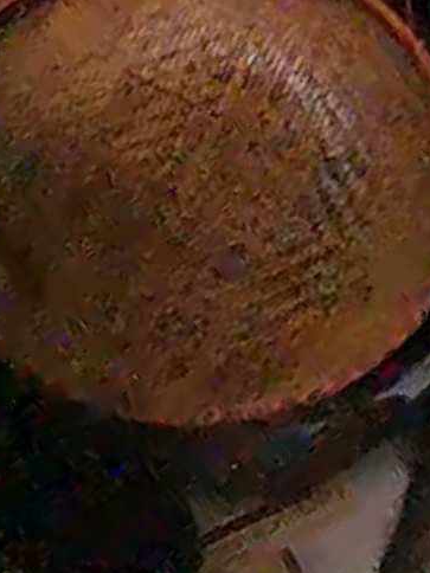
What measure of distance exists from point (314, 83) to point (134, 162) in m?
0.23

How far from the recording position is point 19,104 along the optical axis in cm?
107.8

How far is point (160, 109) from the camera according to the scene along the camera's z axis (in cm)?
109.4

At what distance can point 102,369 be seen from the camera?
1.05 metres

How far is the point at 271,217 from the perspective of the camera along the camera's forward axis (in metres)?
1.05

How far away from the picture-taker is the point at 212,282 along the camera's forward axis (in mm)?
1055

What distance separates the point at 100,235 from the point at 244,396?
0.24 meters

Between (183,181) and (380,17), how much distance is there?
0.29 metres

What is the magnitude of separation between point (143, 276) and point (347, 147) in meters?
0.27

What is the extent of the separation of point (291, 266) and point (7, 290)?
0.31 meters

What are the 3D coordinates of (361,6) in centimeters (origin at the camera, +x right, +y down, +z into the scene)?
(16.0, -30.6, 101.6)

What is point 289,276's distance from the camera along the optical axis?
1.03m

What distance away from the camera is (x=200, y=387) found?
103.8cm

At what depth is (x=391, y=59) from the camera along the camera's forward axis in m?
1.00

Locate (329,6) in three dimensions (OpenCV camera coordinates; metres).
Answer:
(0.128, -0.312, 1.035)

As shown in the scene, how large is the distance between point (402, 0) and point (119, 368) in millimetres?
499

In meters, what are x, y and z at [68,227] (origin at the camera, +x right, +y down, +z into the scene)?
(-0.167, -0.068, 1.077)

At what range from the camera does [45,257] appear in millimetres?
1070
